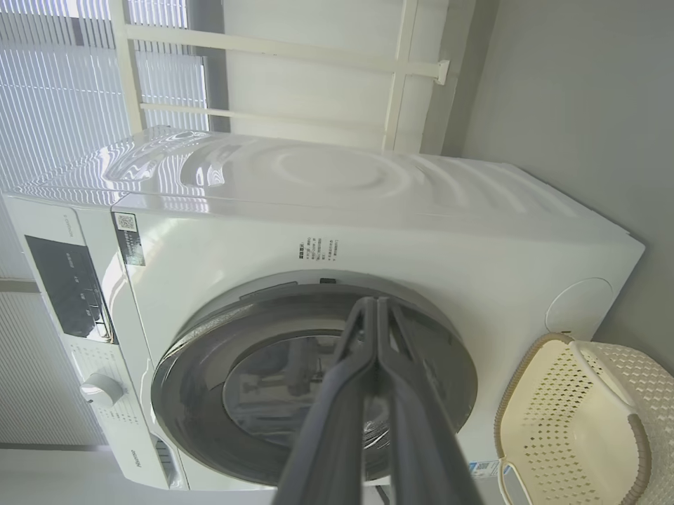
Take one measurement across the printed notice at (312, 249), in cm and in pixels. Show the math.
Real size: about 4.6 cm
Opposite edges: (298, 249), (338, 249)
Size in pixels = 338 - 298 = 40 px
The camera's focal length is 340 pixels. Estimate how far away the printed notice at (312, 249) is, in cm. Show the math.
Depth = focal length * real size / size in pixels = 340 * 4.6 / 40 = 39.1 cm
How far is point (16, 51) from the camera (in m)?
0.915
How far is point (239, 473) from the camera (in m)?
0.564
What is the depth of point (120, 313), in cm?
42.6
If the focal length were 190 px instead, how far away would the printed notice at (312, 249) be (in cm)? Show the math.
Depth = focal length * real size / size in pixels = 190 * 4.6 / 40 = 21.8 cm
